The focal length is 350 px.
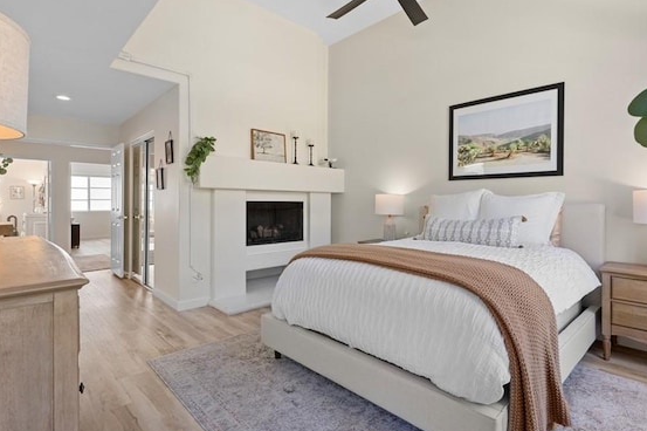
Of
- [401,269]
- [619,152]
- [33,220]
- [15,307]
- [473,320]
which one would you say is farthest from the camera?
[33,220]

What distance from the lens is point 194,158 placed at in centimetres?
358

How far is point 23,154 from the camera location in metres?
6.92

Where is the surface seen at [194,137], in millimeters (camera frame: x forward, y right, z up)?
(3730, -1364, 830)

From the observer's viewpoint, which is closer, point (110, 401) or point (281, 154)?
point (110, 401)

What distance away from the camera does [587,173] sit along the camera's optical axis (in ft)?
9.54

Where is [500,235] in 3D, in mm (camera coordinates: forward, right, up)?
(2725, 1400, -160)

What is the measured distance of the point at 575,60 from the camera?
2.96m

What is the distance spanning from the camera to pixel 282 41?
4.59 m

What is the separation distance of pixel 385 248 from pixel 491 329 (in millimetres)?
1000

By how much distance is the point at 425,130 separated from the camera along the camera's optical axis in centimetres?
403

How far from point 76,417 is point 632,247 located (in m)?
3.61

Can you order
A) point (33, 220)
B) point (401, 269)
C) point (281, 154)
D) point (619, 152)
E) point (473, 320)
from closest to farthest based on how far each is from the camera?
point (473, 320), point (401, 269), point (619, 152), point (281, 154), point (33, 220)

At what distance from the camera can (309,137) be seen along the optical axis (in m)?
4.94

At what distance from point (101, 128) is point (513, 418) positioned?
19.8 feet

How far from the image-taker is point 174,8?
3.57 meters

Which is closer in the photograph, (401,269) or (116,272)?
(401,269)

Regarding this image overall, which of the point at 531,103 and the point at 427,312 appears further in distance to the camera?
the point at 531,103

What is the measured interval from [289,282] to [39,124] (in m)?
4.58

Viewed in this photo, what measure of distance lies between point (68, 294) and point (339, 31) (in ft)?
15.7

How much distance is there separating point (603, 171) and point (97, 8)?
3942mm

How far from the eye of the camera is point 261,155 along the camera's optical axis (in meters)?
4.33

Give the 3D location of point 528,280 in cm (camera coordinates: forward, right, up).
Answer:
(171, 102, -32)
